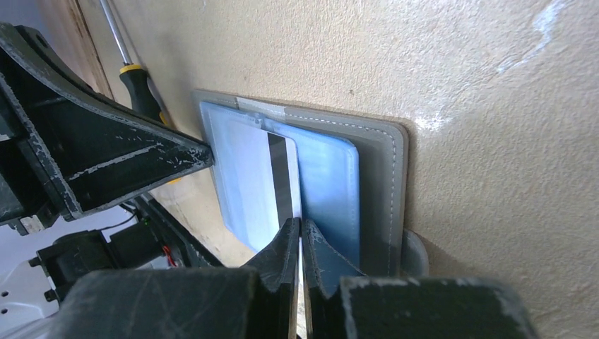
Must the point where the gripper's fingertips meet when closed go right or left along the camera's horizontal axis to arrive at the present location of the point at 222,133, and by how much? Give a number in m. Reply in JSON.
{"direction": "left", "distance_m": 0.047}

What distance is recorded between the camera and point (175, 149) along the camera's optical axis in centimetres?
19.3

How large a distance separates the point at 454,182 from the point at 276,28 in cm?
9.1

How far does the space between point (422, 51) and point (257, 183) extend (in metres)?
0.108

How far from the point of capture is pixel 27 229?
0.485 feet

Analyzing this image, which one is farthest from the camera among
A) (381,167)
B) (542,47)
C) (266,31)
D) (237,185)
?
(237,185)

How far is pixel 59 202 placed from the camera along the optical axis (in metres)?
0.163

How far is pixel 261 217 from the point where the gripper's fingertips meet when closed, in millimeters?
38

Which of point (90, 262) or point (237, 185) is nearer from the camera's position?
point (237, 185)

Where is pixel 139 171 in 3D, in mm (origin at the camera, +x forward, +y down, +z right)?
(186, -1, -101)

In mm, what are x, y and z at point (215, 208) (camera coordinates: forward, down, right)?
(272, 31, -79)

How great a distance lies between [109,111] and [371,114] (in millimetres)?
144

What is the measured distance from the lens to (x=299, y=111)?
0.131m

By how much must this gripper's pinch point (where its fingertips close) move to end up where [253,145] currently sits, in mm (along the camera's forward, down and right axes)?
(9, -41, -24)

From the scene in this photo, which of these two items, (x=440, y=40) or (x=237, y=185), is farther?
(x=237, y=185)

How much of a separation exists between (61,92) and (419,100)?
168 mm

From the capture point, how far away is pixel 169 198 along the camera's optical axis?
384 mm

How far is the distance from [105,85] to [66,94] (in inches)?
10.53

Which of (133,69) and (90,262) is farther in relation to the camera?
(90,262)

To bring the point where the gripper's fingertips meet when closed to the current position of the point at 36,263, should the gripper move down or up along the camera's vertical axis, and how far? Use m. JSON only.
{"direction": "down", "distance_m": 0.082}

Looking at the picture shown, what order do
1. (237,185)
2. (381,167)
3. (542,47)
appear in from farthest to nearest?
(237,185) → (381,167) → (542,47)

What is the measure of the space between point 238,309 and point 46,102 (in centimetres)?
18.2

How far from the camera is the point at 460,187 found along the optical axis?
0.095m

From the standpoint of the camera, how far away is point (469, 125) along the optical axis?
86 millimetres

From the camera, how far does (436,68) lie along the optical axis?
0.282ft

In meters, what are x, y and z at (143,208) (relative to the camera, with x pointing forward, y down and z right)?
(0.483, 0.055, -0.257)

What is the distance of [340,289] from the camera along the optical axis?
0.108 feet
